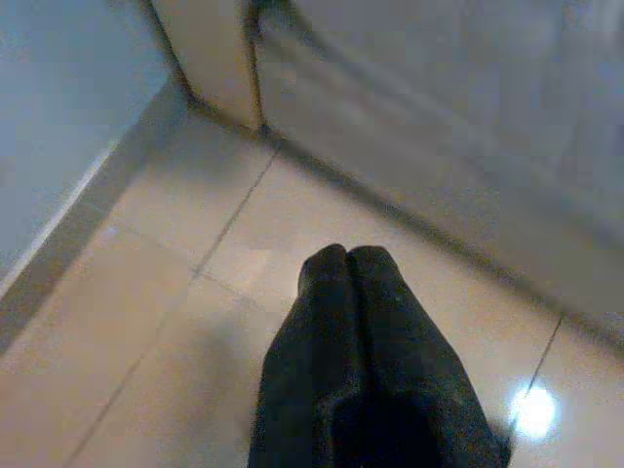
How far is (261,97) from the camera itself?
616 millimetres

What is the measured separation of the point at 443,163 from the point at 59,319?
641mm

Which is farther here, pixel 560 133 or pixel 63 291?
pixel 63 291

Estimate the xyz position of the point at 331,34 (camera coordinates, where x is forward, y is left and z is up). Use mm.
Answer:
(407, -16, 208)

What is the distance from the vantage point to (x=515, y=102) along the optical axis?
0.363 m

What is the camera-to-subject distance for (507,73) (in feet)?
1.107

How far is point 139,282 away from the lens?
662 millimetres

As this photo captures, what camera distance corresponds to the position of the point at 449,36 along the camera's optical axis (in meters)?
0.333

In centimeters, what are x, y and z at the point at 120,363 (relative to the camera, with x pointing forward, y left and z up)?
(63.8, 31.6, -20.5)

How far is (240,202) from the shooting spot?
0.685m

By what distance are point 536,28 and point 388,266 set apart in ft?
0.976

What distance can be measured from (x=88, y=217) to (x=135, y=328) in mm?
191

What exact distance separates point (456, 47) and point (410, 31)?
4.3 cm

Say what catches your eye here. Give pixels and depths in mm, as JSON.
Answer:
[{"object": "glossy beige tiled floor", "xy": [175, 292], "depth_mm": 659}]

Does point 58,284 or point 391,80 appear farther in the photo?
point 58,284

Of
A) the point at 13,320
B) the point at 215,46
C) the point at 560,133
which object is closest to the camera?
the point at 560,133

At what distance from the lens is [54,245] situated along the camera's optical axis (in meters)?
0.576

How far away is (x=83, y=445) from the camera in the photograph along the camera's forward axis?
0.616 metres
